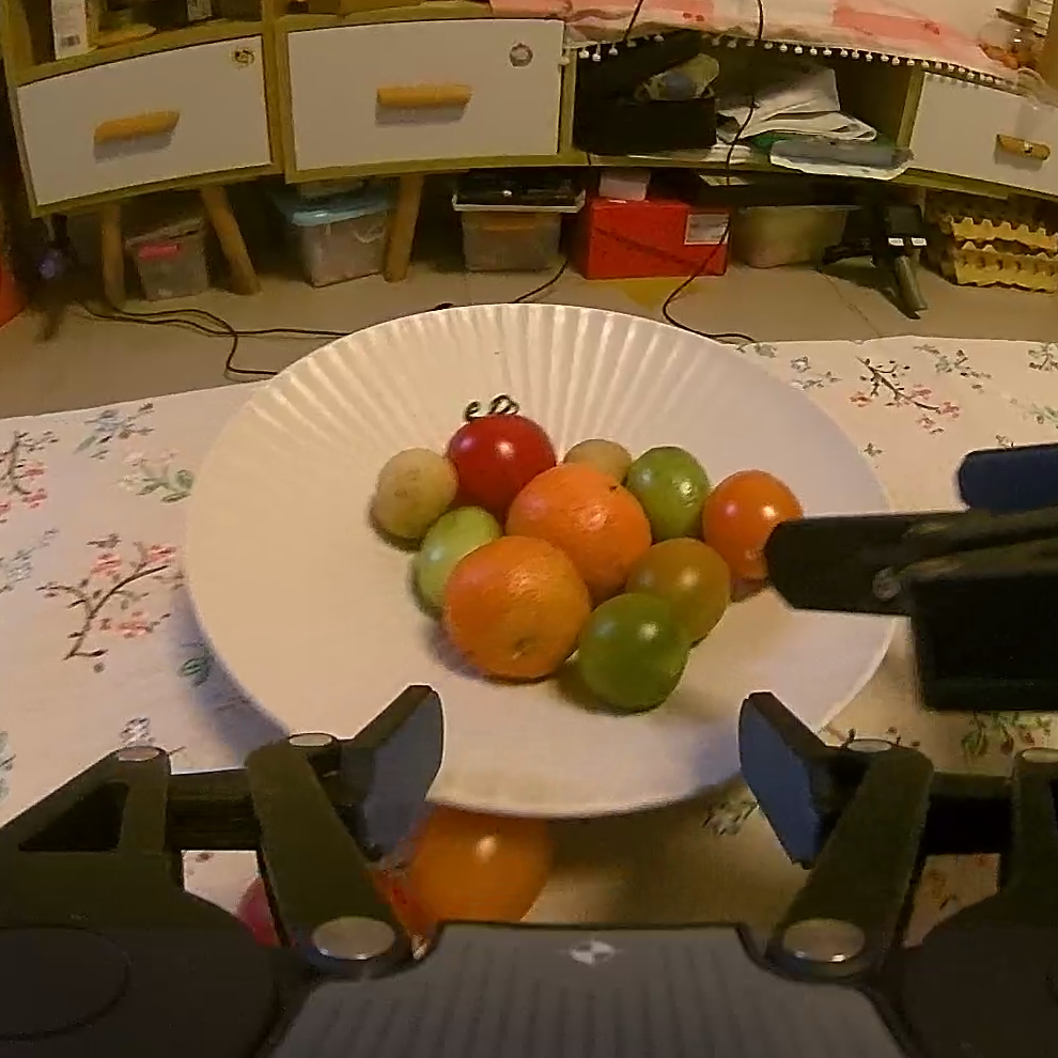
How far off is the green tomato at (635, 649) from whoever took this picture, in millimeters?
186 millimeters.
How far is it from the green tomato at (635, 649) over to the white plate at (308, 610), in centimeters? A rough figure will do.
9 centimeters.
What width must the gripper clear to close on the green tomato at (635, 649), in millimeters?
26 millimeters.
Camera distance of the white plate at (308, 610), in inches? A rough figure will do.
8 inches.
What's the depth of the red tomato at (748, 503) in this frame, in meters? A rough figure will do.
0.22 meters.
